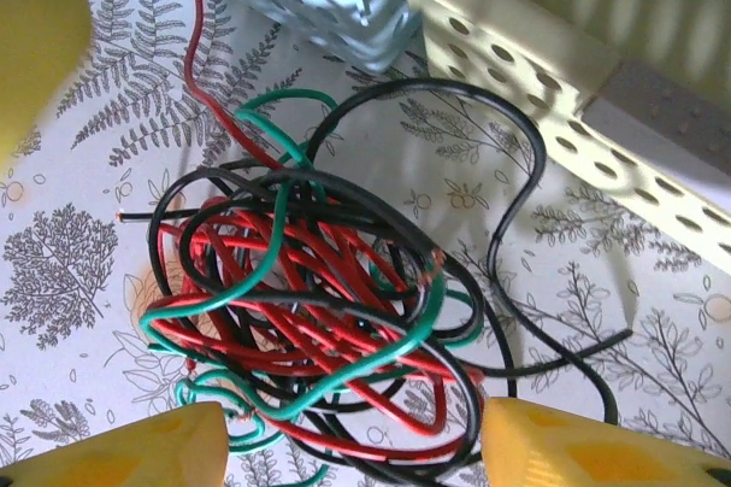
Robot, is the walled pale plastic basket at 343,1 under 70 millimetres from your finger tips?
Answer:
no
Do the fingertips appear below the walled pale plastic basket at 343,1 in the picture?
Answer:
yes
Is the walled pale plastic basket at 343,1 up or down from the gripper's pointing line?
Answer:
up
